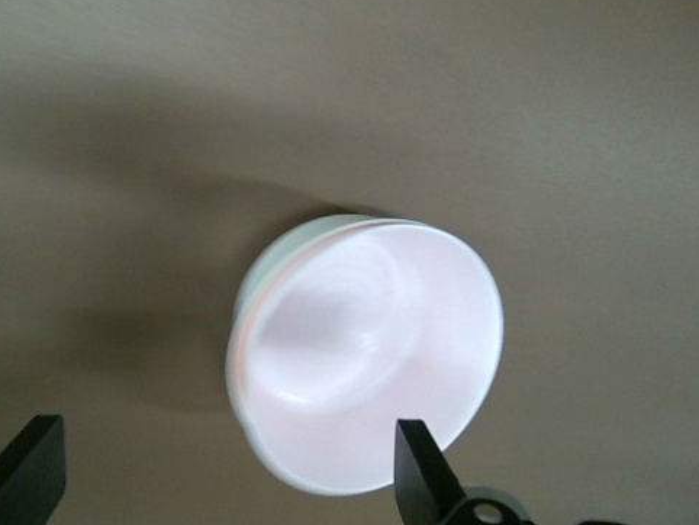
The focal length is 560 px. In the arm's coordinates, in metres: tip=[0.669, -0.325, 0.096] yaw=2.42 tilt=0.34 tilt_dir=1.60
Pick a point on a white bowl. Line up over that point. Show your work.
White bowl: pixel (367, 319)
Spot straight below the gripper: (188, 275)
Offset right in the image ≈ 0.088 m
Offset up in the image ≈ -0.032 m
Image right, in the arm's axes = (cos(yaw), sin(yaw)) = (cos(2.42), sin(2.42)) = (-0.751, 0.661)
Image up, in the arm's axes = (-sin(yaw), cos(yaw)) = (-0.661, -0.751)
Move = offset right * image right + offset up * image up = 0.088 * (-0.751, 0.661) + (-0.032) * (-0.661, -0.751) = (-0.045, 0.082) m
Target = tip + move = (0.669, -0.325) + (-0.045, 0.082) = (0.624, -0.243) m
Distance to move = sqrt((-0.045)^2 + 0.082^2) = 0.094 m
Lined up before the move (within 0.02 m)? 0.094 >= 0.02, so no
